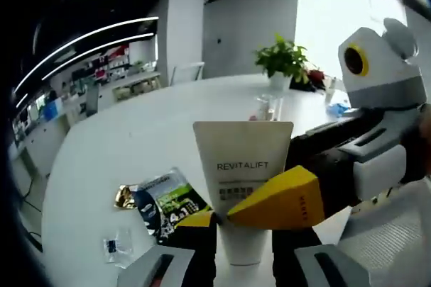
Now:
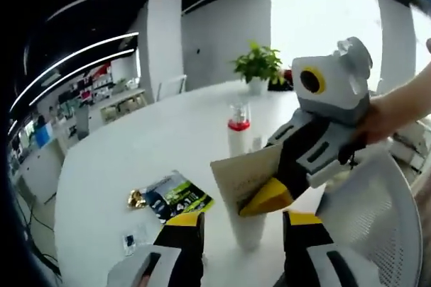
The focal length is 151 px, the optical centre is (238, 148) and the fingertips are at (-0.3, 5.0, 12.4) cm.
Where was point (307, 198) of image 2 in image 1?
[332, 222]
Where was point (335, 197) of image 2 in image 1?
[361, 224]
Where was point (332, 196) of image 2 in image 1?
[358, 223]
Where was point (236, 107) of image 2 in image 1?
[262, 99]
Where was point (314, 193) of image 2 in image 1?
[342, 216]
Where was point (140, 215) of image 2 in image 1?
[127, 218]
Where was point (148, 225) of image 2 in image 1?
[134, 232]
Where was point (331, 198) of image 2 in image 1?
[356, 225]
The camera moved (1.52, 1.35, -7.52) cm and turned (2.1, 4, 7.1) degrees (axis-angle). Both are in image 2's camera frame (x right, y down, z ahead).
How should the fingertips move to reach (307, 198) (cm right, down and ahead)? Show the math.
Match in image 1: (332, 222)
Lens distortion: too large to triangulate
Estimated depth ≈ 28.4 cm
Right of the camera ≈ 14.8 cm
Down from the camera ≈ 10.6 cm
From the fingertips = (right, down, depth) - fingertips = (14.8, 10.6, 28.4) - (-0.3, 5.0, 12.4) = (15.1, 5.6, 16.0) cm
Between the fingers? no
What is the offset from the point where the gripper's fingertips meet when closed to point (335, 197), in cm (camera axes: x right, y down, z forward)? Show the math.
Match in image 1: (361, 224)
Lens distortion: too large to triangulate
Estimated depth ≈ 24.9 cm
Right of the camera ≈ 19.8 cm
Down from the camera ≈ 10.0 cm
From the fingertips = (right, down, depth) - fingertips = (19.8, 10.0, 24.9) - (-0.3, 5.0, 12.4) = (20.1, 5.0, 12.5) cm
Between the fingers? no
